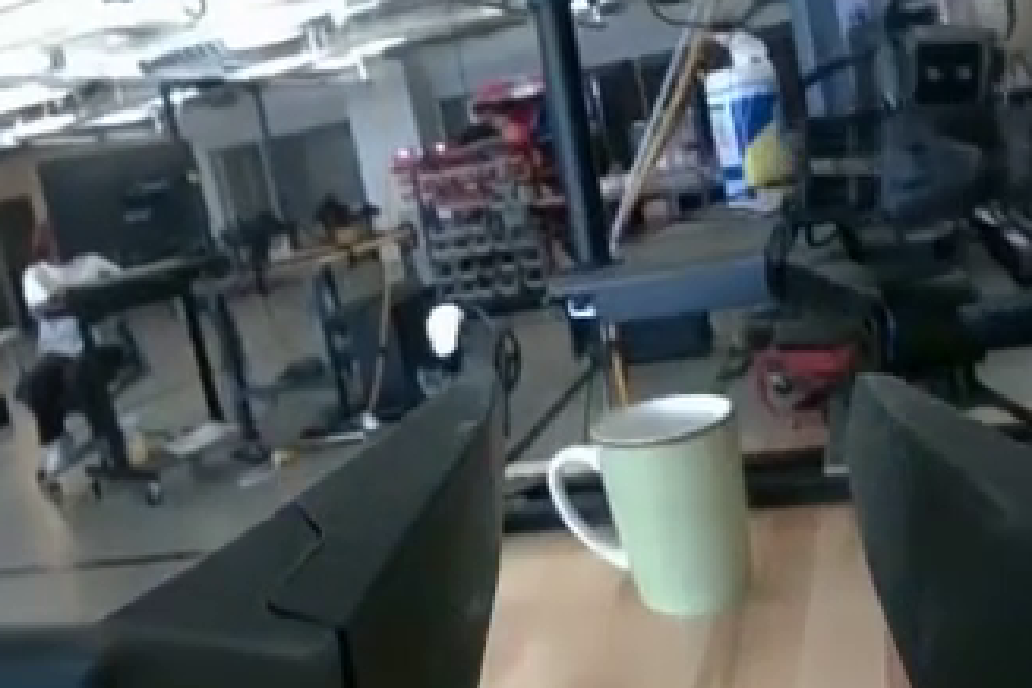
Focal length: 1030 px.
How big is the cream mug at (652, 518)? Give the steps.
Real size: about 12.3 cm
Endpoints: (636, 406), (666, 613)
Size in pixels = sqrt((666 - 636)^2 + (613 - 406)^2) = 209 px
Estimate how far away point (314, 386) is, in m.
3.94
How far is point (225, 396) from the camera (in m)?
3.87
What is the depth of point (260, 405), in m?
3.87
